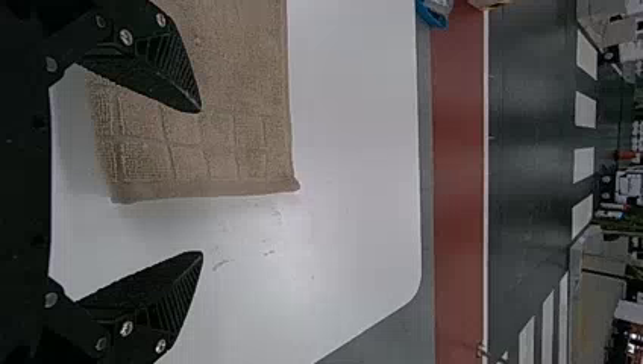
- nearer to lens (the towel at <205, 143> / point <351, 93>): the towel at <205, 143>
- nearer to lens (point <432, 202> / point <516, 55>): point <432, 202>
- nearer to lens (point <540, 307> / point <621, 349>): point <540, 307>
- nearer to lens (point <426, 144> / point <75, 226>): point <75, 226>
